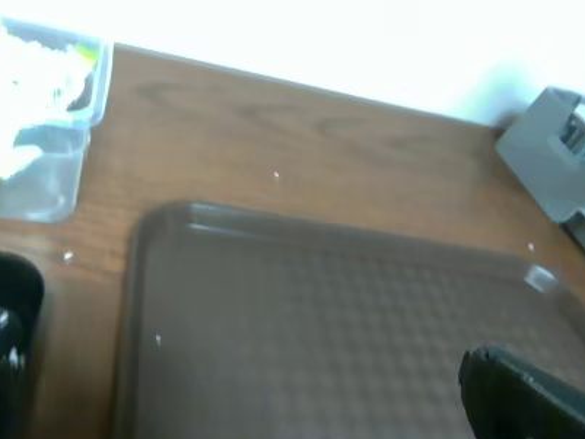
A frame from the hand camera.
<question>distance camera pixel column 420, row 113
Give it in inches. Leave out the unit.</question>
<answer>27.8</answer>
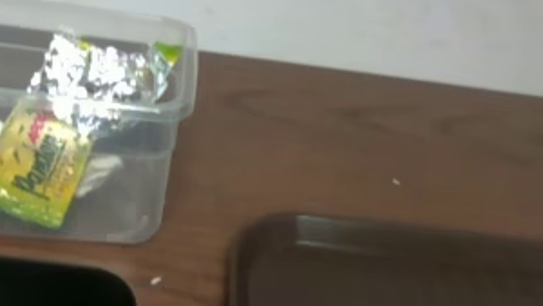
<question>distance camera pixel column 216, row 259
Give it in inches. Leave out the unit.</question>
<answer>13.8</answer>
